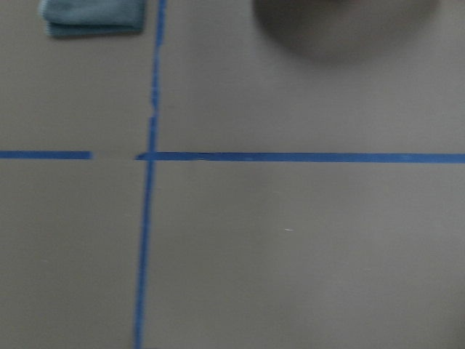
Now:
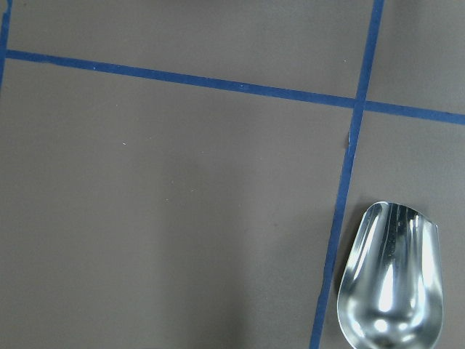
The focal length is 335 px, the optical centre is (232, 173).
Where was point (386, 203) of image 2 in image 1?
out of view
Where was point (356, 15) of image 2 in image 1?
out of view
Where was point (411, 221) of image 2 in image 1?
out of view
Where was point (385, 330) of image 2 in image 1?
out of view
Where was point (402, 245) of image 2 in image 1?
out of view
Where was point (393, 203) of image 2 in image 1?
out of view
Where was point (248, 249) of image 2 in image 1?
out of view
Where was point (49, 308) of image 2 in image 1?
out of view
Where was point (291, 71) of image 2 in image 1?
out of view
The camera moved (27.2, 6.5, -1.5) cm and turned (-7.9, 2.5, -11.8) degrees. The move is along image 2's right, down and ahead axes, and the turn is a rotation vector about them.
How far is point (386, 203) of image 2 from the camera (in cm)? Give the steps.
In image 1: out of view, so can't triangulate
Depth by eye ≈ 34.2 cm
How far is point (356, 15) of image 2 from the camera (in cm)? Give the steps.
In image 1: out of view, so can't triangulate
Depth by eye ≈ 33.9 cm
